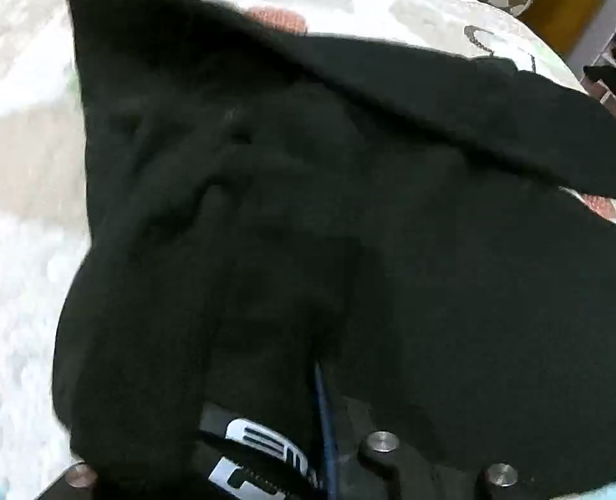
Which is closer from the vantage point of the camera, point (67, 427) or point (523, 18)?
point (67, 427)

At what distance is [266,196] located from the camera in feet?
0.452

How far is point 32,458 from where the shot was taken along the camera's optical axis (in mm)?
90

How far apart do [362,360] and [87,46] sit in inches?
8.59

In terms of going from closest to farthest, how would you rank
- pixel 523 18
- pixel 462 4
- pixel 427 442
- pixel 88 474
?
pixel 88 474, pixel 427 442, pixel 462 4, pixel 523 18

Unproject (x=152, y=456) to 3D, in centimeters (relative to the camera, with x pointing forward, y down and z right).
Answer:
(7.3, 4.5, -3.4)

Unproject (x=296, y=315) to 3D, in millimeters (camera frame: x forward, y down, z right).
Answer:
(117, 20, -3)

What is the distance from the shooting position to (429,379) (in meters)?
0.137

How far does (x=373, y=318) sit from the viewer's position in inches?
5.64

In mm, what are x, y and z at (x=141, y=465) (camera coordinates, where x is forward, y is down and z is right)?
(70, 46, -36)

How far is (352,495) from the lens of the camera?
2.72 inches

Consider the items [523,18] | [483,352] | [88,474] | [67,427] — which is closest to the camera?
[88,474]

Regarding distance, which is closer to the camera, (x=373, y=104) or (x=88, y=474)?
(x=88, y=474)

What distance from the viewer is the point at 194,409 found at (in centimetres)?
8.7

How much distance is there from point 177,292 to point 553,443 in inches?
6.59

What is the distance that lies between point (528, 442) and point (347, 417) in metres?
0.102

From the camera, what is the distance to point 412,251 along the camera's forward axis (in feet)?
0.546

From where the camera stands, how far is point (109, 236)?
11.4 cm

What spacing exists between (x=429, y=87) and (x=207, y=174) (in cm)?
16.1

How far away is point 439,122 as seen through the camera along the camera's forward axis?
20.7 centimetres

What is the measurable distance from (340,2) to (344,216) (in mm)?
316

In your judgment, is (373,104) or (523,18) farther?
(523,18)
